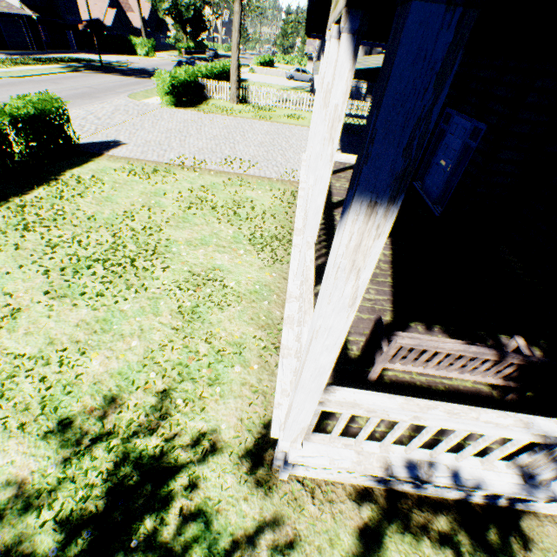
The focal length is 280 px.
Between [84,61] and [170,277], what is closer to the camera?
[170,277]

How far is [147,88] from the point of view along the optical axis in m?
24.0

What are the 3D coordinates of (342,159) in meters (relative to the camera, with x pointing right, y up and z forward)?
(2.42, 4.49, 10.52)

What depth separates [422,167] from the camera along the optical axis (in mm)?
9258

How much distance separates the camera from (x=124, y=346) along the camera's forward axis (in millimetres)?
4730

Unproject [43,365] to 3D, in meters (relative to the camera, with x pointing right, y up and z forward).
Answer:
(-3.63, -1.34, 4.30)

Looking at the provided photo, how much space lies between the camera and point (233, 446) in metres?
3.76

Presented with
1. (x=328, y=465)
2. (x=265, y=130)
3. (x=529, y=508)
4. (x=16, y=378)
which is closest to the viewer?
(x=328, y=465)

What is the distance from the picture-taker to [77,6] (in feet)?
131

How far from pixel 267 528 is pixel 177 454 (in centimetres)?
136

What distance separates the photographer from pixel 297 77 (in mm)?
40531

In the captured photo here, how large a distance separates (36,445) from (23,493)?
20.5 inches

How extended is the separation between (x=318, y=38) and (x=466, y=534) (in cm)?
1196

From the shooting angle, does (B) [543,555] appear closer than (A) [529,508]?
Yes

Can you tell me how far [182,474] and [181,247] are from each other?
16.3 ft

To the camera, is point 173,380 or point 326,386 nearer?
point 326,386

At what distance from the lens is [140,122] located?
611 inches

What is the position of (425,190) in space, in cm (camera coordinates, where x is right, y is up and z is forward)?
(464, 279, 880)

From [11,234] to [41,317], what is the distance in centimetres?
328

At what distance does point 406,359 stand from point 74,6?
203 feet

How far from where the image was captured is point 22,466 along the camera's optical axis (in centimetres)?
335

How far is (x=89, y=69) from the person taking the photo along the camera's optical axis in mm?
28109

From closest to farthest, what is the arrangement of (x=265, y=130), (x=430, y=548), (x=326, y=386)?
(x=326, y=386), (x=430, y=548), (x=265, y=130)
